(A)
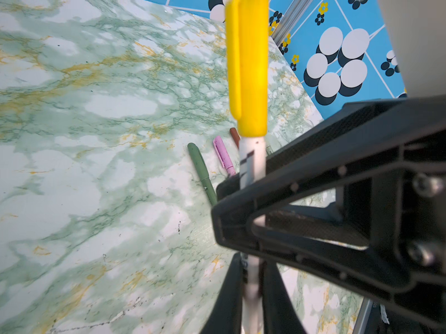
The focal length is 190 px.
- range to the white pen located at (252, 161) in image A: 7 cm
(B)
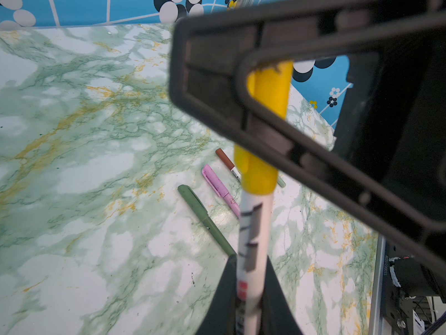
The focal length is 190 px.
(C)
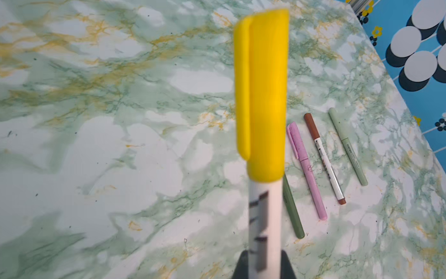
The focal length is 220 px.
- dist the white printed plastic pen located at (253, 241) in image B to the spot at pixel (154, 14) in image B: 57 cm
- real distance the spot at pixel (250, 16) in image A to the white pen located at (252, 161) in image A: 4 cm
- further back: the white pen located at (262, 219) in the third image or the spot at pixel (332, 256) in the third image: The spot at pixel (332, 256) in the third image
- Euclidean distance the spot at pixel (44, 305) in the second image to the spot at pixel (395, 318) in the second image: 50 cm
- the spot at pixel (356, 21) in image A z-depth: 49 cm
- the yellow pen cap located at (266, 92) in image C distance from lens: 5 cm
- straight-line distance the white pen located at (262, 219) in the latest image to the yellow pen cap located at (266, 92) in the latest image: 3 cm
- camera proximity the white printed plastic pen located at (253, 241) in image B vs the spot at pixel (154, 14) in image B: The white printed plastic pen located at (253, 241) in image B
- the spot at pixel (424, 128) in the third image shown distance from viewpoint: 51 cm
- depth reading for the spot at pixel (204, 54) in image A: 42 cm
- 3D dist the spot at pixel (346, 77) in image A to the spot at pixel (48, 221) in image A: 73 cm
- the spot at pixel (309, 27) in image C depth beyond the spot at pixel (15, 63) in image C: 22 cm
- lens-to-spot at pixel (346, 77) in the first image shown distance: 54 cm
